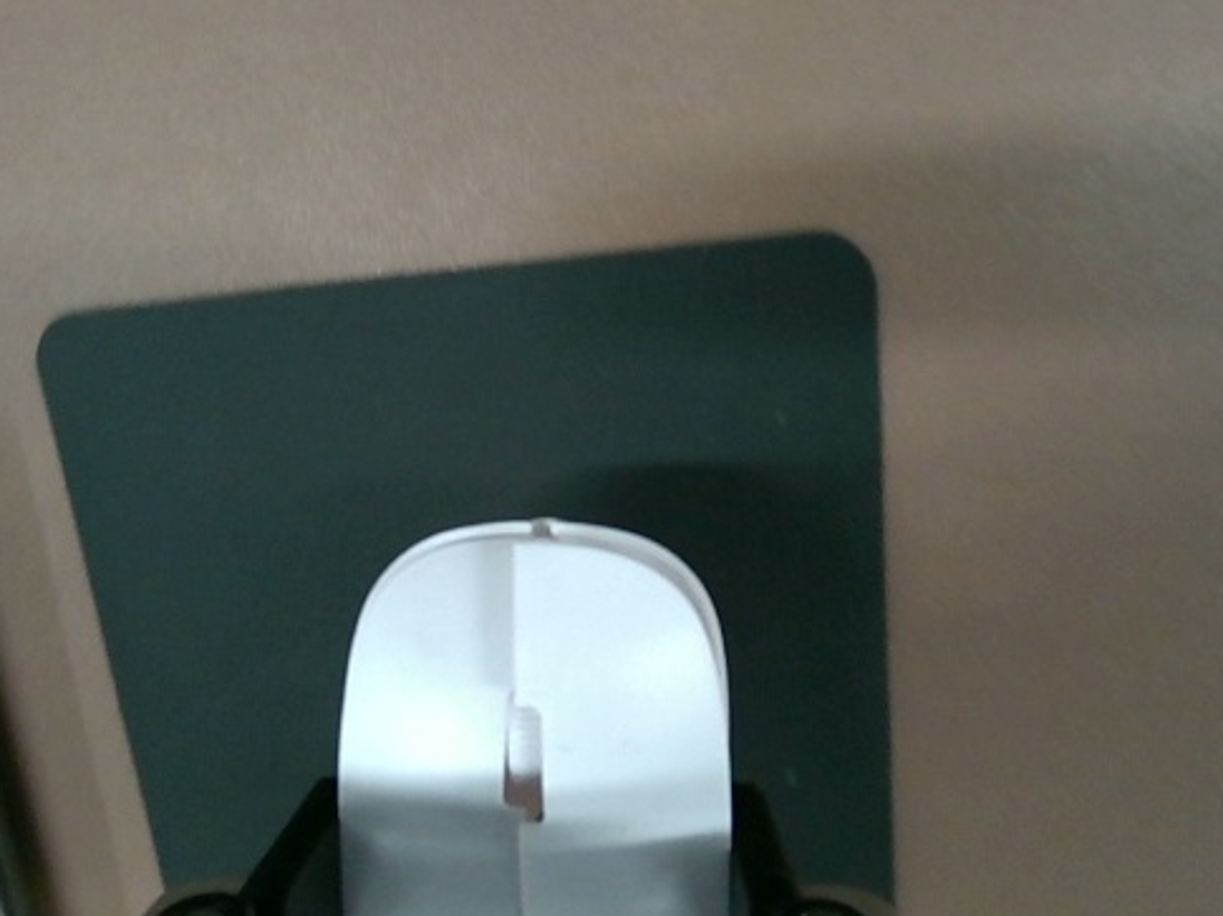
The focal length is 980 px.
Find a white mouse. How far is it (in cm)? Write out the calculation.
Location: (535, 733)
Edge pixels: (339, 803), (730, 803)
Size in pixels = 730 - 339 = 391 px
Real size ≈ 5.5 cm
Distance from the camera = focal length * real size / size in pixels = 980 * 5.5 / 391 = 13.8 cm
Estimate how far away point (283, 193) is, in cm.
17.9
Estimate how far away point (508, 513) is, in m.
0.189
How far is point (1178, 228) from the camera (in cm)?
16.6
